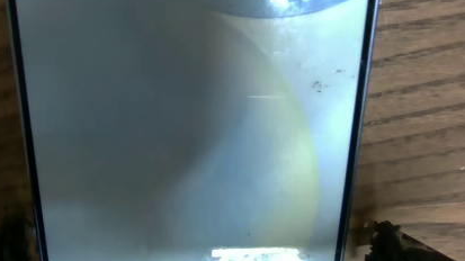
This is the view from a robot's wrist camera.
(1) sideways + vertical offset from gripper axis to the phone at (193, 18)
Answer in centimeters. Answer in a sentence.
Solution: To center the phone at (193, 18) on the tool axis, the gripper moves 0.1 cm to the left and 5.7 cm up.
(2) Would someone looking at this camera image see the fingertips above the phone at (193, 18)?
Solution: No.
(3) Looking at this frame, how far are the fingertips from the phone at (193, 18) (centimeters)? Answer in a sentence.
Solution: Measured from the fingertips, the phone at (193, 18) is 5.7 cm away.
